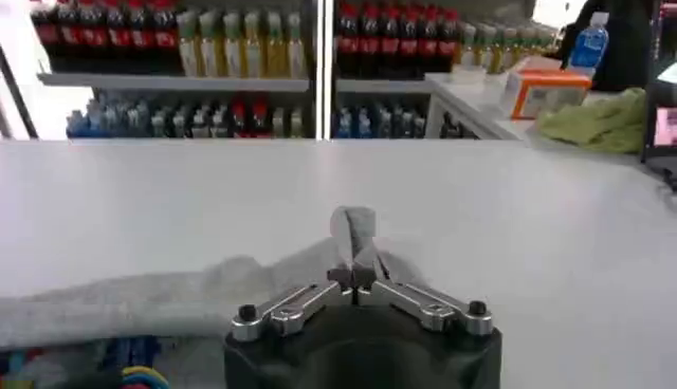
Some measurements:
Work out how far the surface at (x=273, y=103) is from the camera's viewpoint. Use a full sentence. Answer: The camera sees the surface at (x=273, y=103) at a depth of 1404 millimeters.
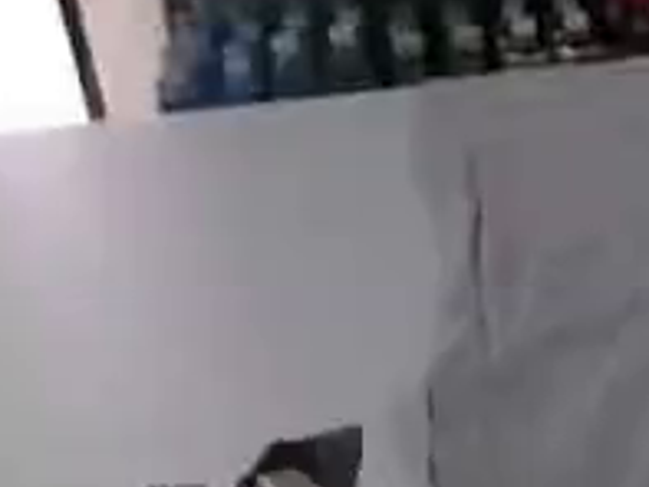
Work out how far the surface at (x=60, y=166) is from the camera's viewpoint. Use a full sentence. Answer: The camera sees the surface at (x=60, y=166) at a depth of 568 millimeters.
